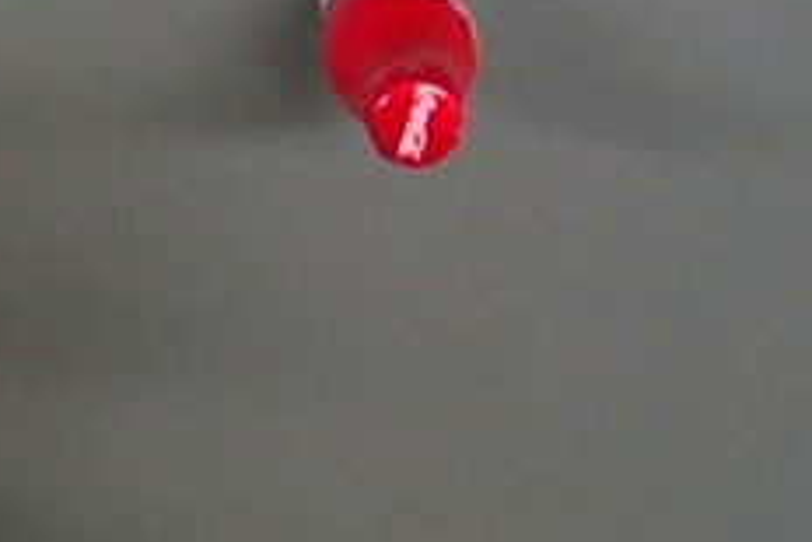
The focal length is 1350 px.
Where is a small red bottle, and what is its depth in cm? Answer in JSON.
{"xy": [400, 33], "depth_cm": 42.2}
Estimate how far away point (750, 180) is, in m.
0.582
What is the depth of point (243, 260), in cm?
60.6
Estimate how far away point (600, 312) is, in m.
0.610
